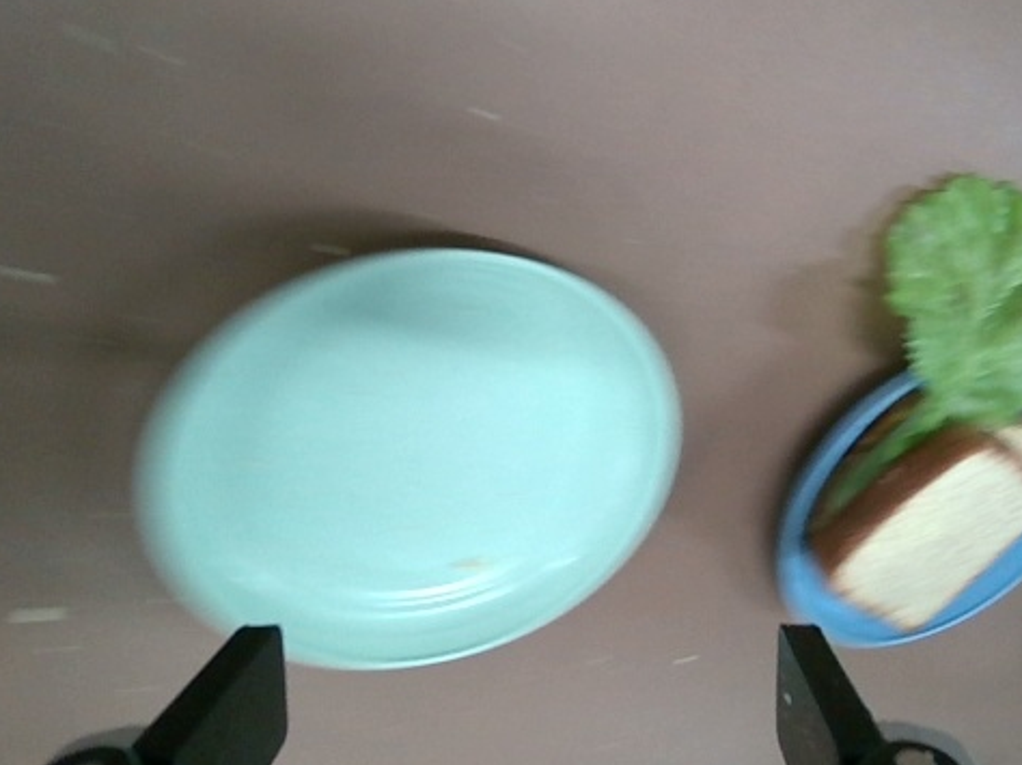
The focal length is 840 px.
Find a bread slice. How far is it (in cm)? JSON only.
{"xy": [960, 498], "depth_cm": 40.6}
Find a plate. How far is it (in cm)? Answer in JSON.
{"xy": [415, 451], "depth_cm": 34.2}
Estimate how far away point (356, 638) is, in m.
0.37
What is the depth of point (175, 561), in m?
0.32
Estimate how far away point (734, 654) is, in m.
0.49
